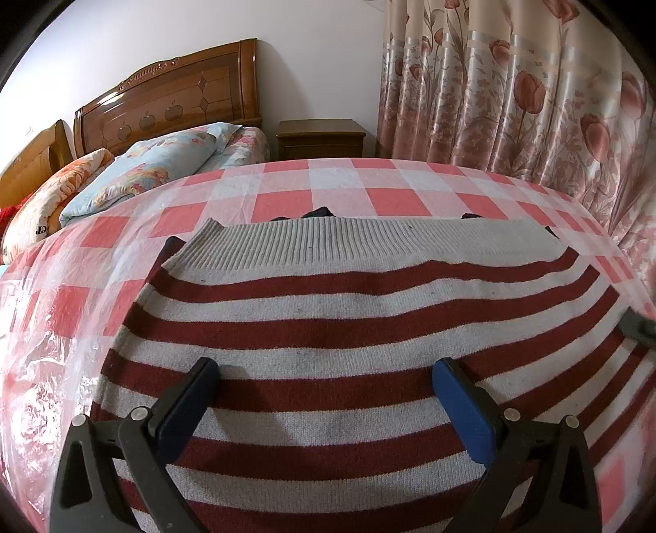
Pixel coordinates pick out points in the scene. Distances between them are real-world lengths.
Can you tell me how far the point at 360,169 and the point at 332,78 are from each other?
1394 mm

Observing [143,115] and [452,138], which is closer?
[452,138]

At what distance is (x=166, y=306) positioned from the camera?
134 millimetres

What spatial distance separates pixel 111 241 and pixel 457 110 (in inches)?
39.29

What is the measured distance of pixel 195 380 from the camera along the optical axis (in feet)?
0.28

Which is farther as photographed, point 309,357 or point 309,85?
point 309,85

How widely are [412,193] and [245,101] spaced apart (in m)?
1.41

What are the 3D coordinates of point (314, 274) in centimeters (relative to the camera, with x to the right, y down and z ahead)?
(-0.7, -0.7, 15.1)

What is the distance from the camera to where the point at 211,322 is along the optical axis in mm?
127

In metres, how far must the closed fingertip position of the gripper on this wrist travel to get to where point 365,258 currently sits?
0.07

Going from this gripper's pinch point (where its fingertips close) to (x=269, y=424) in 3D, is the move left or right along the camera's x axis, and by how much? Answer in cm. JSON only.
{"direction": "left", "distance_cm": 2.3}

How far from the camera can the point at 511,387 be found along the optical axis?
0.308 feet

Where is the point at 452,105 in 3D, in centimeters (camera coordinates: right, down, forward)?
(44.6, -63.7, 63.9)

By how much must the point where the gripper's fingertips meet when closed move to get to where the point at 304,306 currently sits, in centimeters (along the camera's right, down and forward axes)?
(-1.2, -2.4, 0.4)

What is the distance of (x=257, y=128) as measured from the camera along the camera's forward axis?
118.3 cm

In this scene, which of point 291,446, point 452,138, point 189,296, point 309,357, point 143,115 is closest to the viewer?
point 291,446

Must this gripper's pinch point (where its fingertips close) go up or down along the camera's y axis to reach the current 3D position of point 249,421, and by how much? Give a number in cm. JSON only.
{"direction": "down", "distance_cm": 2.3}

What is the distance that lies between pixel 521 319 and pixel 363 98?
5.366 feet

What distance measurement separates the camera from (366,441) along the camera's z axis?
0.289ft

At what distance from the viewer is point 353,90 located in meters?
1.20

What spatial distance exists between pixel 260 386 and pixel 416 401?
0.07m

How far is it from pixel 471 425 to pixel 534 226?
25.1cm

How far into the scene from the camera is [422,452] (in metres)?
0.08

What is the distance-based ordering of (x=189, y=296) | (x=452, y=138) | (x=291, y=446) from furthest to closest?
(x=452, y=138) > (x=189, y=296) > (x=291, y=446)

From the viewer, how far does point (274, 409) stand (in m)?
0.10

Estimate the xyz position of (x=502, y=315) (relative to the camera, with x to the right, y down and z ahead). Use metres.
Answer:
(0.105, 0.018, 0.123)
